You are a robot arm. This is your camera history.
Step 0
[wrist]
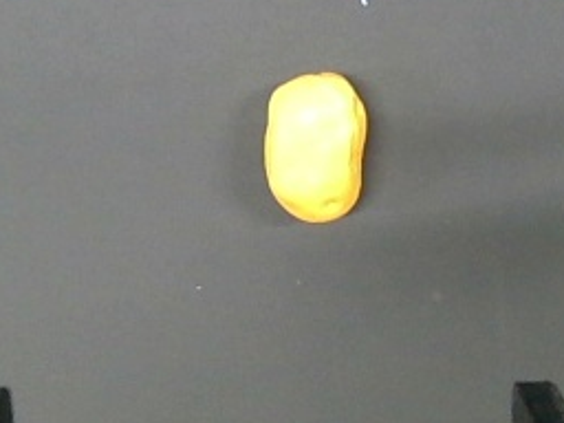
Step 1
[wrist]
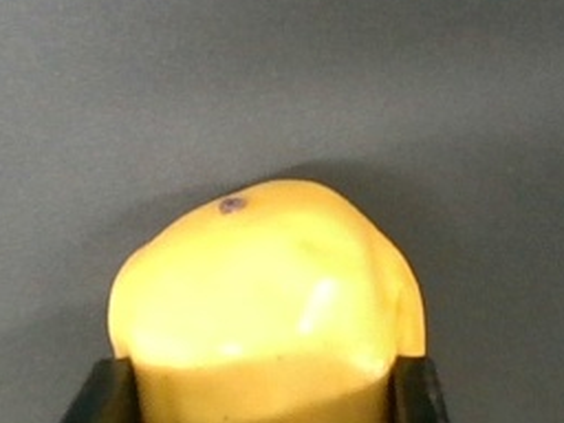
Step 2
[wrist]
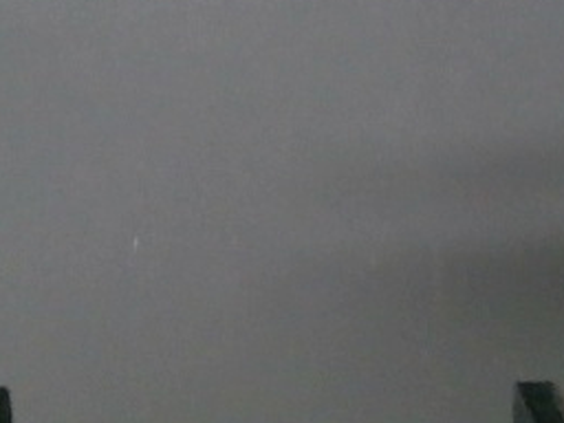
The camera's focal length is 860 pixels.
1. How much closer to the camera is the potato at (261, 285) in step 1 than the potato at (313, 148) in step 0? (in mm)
349
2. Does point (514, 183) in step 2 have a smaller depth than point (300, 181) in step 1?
No
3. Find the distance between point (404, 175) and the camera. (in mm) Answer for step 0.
557
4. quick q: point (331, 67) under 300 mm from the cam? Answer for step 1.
Yes
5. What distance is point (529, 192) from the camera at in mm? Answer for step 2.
557
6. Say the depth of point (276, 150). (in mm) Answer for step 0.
507
